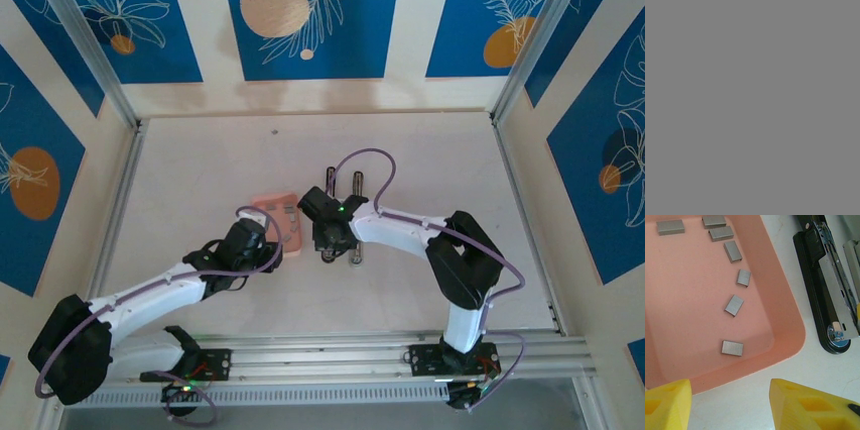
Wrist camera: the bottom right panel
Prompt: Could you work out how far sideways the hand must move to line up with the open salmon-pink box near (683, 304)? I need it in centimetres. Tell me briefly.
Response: Approximately 4.5 centimetres to the left.

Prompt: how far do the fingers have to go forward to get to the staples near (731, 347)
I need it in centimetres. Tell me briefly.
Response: 7.0 centimetres forward.

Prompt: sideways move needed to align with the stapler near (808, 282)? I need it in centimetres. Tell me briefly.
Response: 9.2 centimetres to the right, approximately.

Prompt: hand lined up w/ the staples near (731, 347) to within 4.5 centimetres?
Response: yes

